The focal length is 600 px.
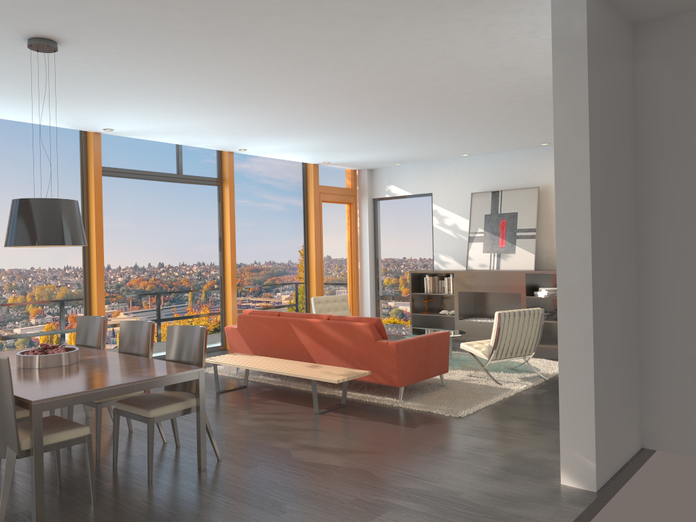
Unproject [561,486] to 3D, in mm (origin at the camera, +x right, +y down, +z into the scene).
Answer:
(1344, 1454, 3791)

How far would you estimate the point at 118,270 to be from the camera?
8292 mm

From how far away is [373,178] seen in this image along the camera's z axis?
39.2 ft

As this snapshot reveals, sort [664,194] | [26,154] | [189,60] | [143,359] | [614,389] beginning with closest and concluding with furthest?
[614,389]
[664,194]
[143,359]
[189,60]
[26,154]

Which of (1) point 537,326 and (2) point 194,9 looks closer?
(2) point 194,9

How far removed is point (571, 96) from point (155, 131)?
5.72 metres

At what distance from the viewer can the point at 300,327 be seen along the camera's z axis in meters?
6.54

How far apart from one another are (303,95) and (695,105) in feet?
11.8

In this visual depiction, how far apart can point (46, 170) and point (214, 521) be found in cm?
576

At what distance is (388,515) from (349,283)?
857 cm

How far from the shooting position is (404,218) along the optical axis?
11592 millimetres

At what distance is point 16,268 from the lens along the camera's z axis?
23.9 feet

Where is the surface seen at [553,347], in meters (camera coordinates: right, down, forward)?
(3.07, 1.37, 8.99)

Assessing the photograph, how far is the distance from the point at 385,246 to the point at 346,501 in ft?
27.7

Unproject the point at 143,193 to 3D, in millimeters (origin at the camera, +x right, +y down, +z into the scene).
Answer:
(-2915, -890, 8601)

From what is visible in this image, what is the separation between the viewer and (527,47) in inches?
194

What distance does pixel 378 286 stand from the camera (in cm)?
1202

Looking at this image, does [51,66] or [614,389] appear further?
[51,66]

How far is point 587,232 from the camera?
12.2 feet

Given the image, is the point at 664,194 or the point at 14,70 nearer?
the point at 664,194

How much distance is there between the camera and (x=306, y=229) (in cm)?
1110

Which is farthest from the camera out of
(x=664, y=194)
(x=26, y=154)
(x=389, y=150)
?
(x=389, y=150)

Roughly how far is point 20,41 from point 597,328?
458 centimetres
